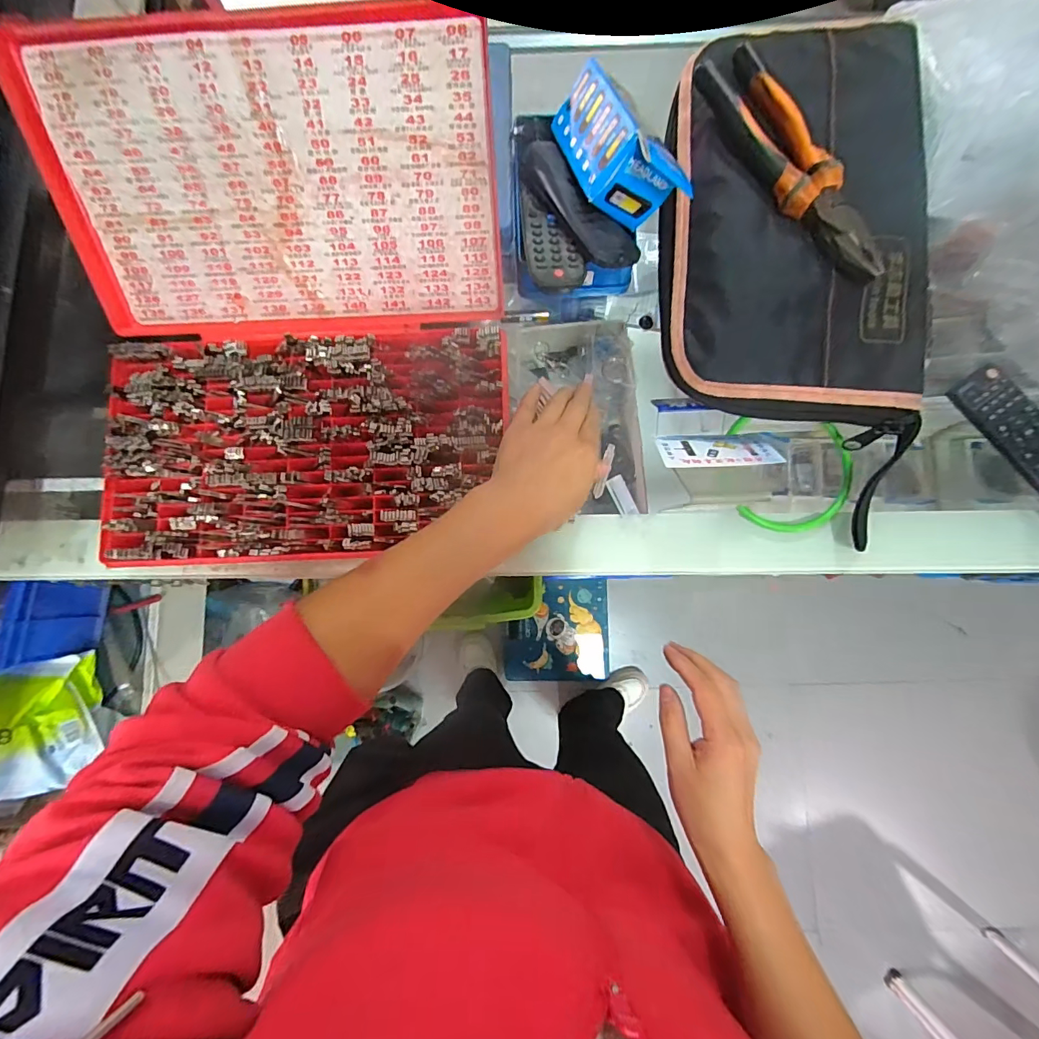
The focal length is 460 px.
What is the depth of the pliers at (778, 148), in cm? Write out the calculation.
Edge pixels: (705, 57), (871, 281)
Real size across the view ≈ 21.3 cm
Size in pixels = √((871 - 705)² + (281 - 57)²) = 279 px
Distance from the camera = focal length · real size / size in pixels = 460 · 21.3 / 279 = 35.1 cm
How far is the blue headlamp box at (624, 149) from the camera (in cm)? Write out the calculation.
Edge pixels: (589, 61), (691, 197)
Real size across the view ≈ 13.4 cm
Size in pixels = √((691 - 589)² + (197 - 61)²) = 170 px
Distance from the camera = focal length · real size / size in pixels = 460 · 13.4 / 170 = 36.3 cm
